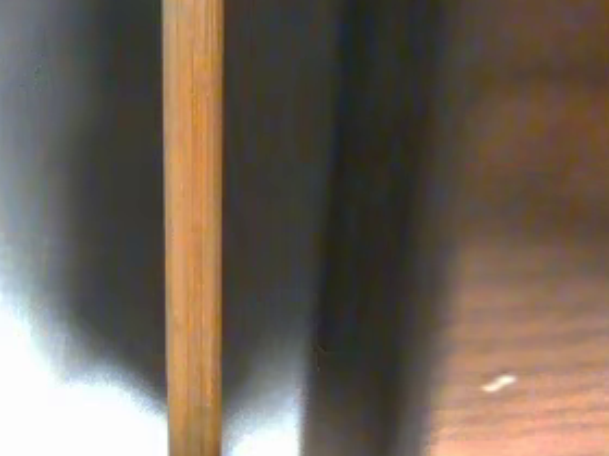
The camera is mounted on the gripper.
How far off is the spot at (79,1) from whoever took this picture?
9.6 cm
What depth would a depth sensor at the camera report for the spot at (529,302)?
11.7 cm
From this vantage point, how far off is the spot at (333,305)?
11.1 cm
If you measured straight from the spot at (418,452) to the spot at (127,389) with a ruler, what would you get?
4.9 cm
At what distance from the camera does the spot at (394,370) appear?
11.5 cm
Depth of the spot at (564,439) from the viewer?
12.2 cm
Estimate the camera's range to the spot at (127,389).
10.8 cm
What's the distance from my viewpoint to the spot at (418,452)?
11.9 cm
